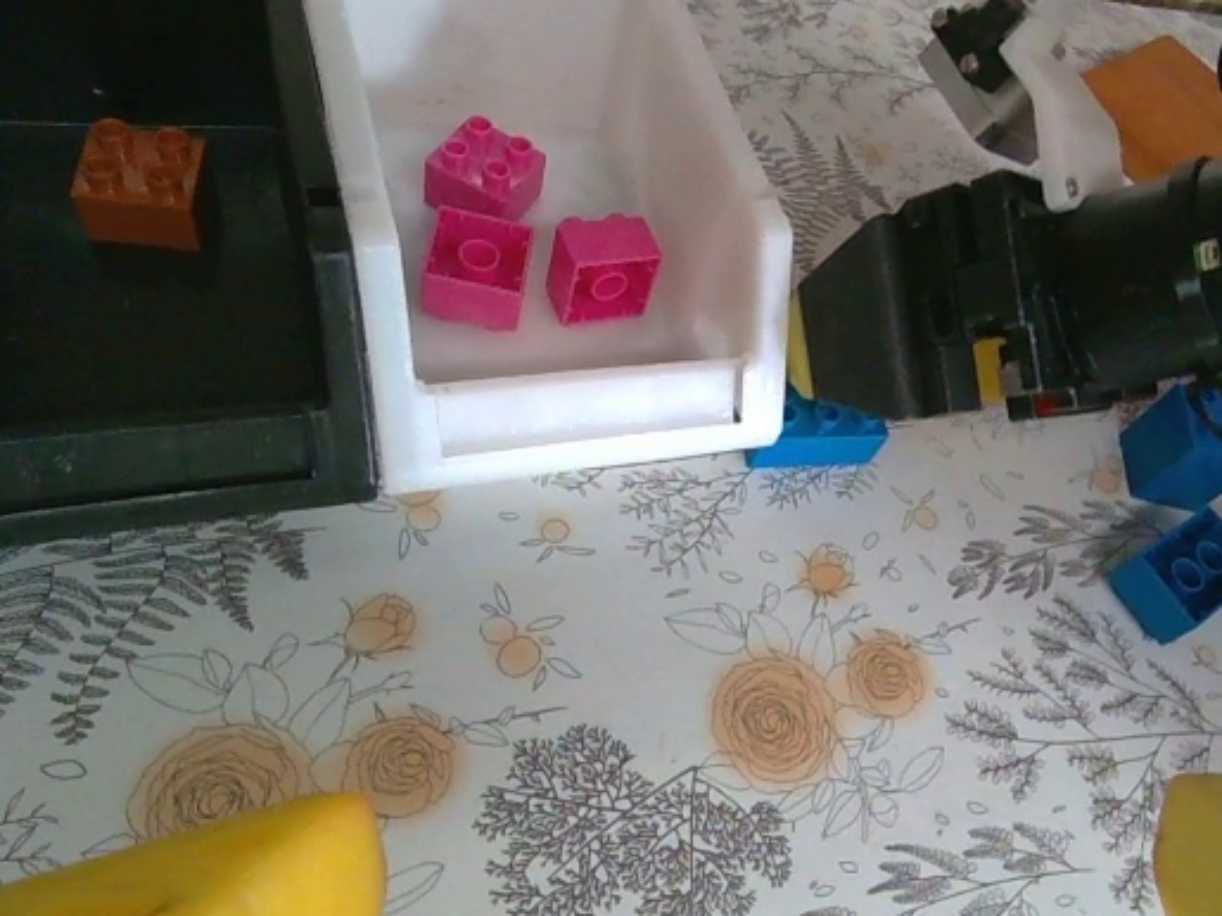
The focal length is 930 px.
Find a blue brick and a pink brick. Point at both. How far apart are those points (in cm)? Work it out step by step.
Blue brick: at (1199, 568), depth ~ 33.3 cm
Pink brick: at (603, 266), depth ~ 31.2 cm
Difference in the image plane ~ 23.6 cm
Depth difference = 33.3 - 31.2 = 2.1 cm
Straight-line distance = sqrt(difference in the image plane**2 + depth difference**2) = sqrt(23.6**2 + 2.1**2) = 23.7 cm
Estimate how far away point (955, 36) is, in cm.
27.3
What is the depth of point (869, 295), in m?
0.269
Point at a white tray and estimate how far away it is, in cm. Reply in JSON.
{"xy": [556, 34], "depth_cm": 33.3}
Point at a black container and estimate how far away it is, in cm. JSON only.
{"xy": [164, 385], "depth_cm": 26.9}
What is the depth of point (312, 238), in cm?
22.0
